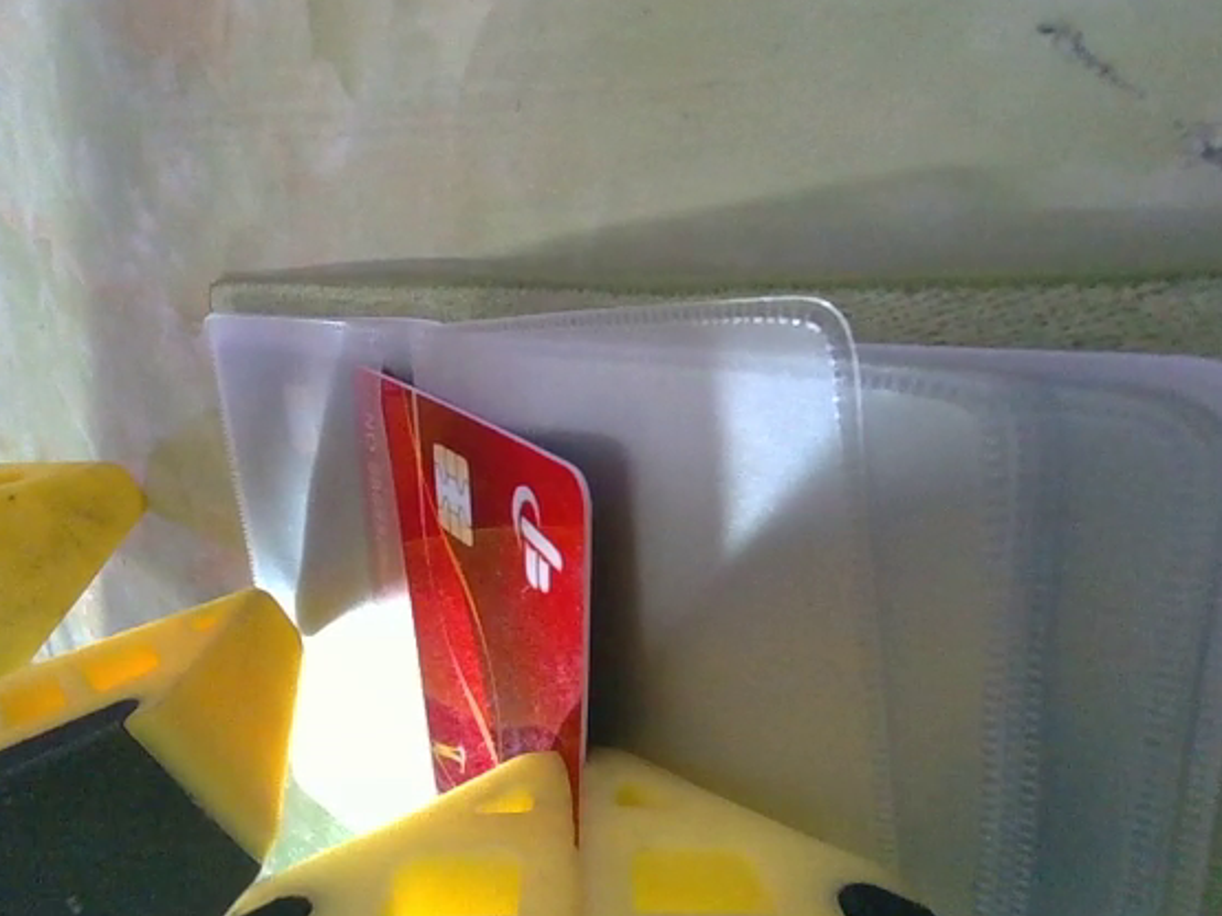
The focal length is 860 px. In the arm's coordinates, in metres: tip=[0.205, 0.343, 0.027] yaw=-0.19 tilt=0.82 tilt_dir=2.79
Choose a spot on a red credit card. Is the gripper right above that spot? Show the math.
Red credit card: at (492, 509)
Going straight down, the gripper lands at: (661, 739)
Error right in the image ≈ -0.023 m
Error up in the image ≈ 0.025 m
Image right, in the arm's axes = (cos(yaw), sin(yaw)) = (cos(-0.19), sin(-0.19)) = (0.982, -0.189)
Image up, in the arm's axes = (-sin(yaw), cos(yaw)) = (0.189, 0.982)
Move = error right * image right + error up * image up = -0.023 * (0.982, -0.189) + 0.025 * (0.189, 0.982) = (-0.018, 0.029) m
Goal = tip + move = (0.205, 0.343) + (-0.018, 0.029) = (0.187, 0.372) m
Length of the move = sqrt((-0.018)^2 + 0.029^2) = 0.034 m
Lined up (within 0.02 m)? 0.034 >= 0.02, so no
